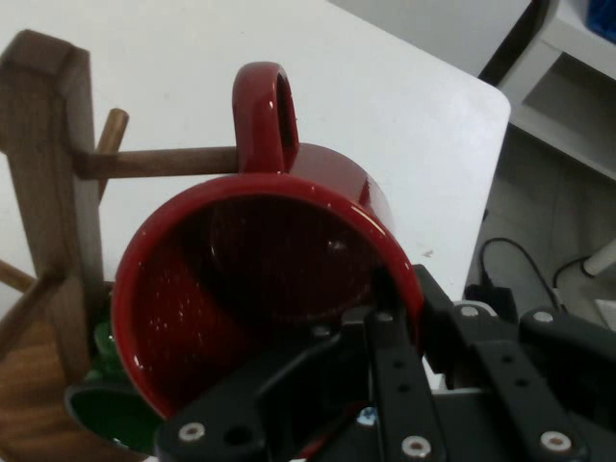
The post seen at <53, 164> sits 0.187 metres from the camera.
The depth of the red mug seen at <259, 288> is 0.243 metres.
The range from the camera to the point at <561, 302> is 1.341 metres.
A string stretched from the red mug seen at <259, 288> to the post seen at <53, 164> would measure 0.095 metres.
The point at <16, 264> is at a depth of 0.443 metres.
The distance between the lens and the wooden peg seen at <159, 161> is 0.195 metres.
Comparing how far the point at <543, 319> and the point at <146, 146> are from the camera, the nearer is the point at <543, 319>.
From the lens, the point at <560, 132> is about 1.340 metres away.
